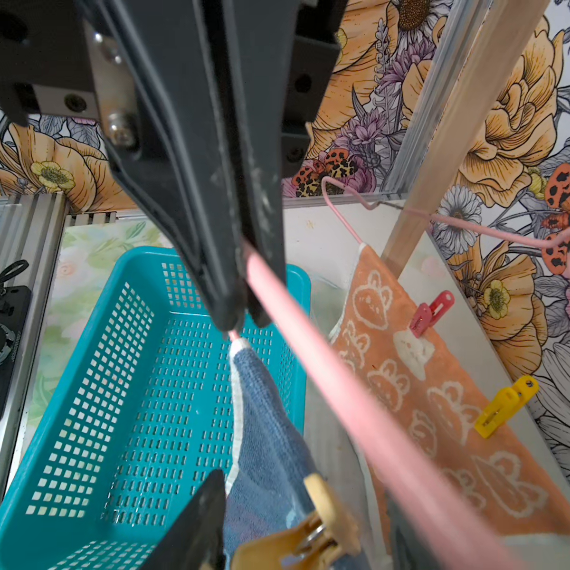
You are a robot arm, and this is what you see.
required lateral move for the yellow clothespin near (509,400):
right
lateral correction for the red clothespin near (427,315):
right
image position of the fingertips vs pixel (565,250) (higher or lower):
lower
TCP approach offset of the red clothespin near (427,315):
16.4 cm
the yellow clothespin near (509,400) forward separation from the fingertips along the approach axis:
9.9 cm
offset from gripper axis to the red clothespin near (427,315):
9.6 cm to the right / 4.0 cm down
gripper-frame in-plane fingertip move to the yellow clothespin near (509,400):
13.3 cm to the right / 6.3 cm down
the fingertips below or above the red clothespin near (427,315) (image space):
below
